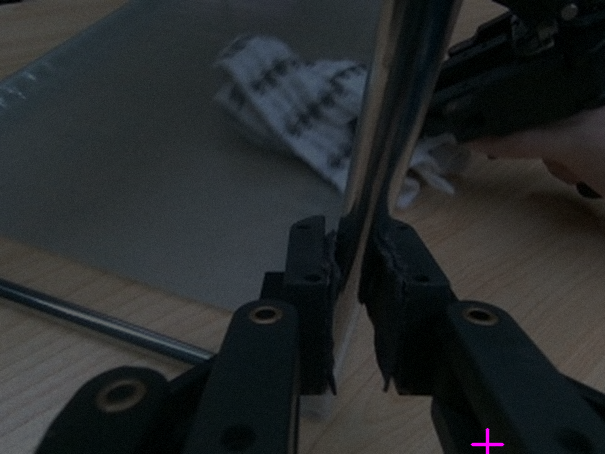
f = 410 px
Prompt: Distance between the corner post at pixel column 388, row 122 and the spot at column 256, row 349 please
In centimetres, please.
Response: 4.5 centimetres

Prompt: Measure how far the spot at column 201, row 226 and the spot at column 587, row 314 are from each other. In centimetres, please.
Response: 20.7 centimetres

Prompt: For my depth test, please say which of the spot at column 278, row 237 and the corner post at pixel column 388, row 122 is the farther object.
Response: The spot at column 278, row 237

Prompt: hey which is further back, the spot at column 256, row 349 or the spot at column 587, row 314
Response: The spot at column 587, row 314

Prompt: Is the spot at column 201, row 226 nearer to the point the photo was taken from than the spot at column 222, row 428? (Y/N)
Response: N

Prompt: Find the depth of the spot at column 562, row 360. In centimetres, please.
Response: 18.9 centimetres

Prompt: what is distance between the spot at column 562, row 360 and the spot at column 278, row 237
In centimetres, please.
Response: 15.0 centimetres

